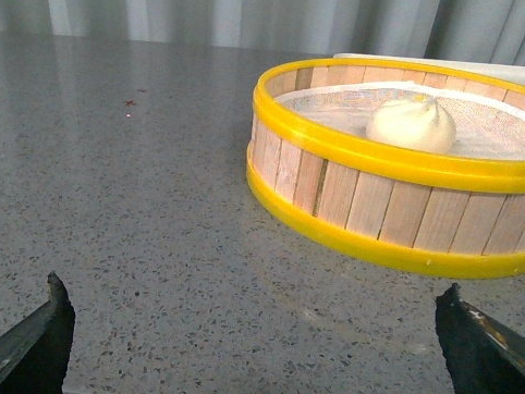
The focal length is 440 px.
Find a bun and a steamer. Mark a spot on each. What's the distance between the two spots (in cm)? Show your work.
Bun: pixel (411, 123), depth: about 28.2 cm
Steamer: pixel (408, 173), depth: about 20.6 cm
Offset across the image: about 5.4 cm
Depth offset = 28.2 - 20.6 = 7.6 cm
Straight-line distance = sqrt(offset across the image^2 + depth offset^2) = sqrt(5.4^2 + 7.6^2) = 9.3 cm
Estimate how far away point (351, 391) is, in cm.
16.8
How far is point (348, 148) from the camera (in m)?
0.217
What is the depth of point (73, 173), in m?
0.317
